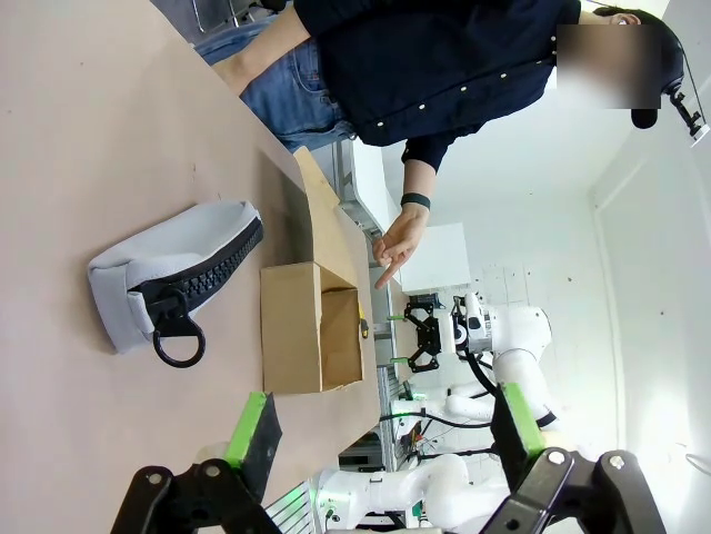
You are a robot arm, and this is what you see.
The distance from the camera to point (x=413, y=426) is 220.2 centimeters.
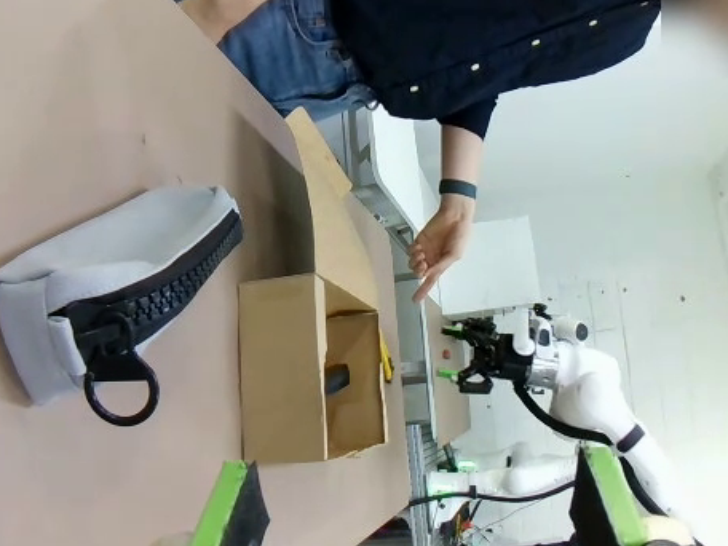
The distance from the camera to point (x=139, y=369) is 27.5 centimeters.
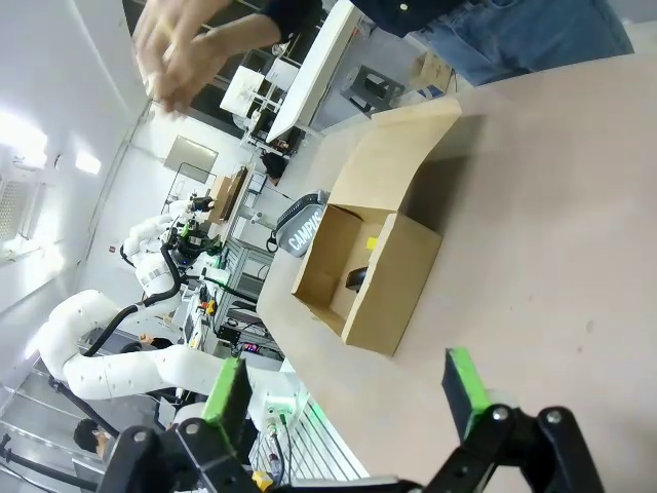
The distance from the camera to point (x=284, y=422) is 90.4 centimeters.
